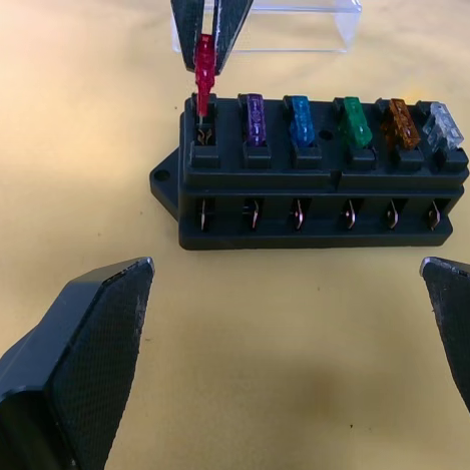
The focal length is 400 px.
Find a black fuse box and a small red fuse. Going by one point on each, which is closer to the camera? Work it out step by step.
Black fuse box: pixel (329, 192), depth: about 13.5 cm
Small red fuse: pixel (204, 52), depth: about 11.3 cm
Comparison: 11.3 < 13.5
Answer: small red fuse
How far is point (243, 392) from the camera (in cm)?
11.4
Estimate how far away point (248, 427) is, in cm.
10.9
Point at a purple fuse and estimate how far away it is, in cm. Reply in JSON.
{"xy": [256, 139], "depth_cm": 12.5}
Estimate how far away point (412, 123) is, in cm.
14.0
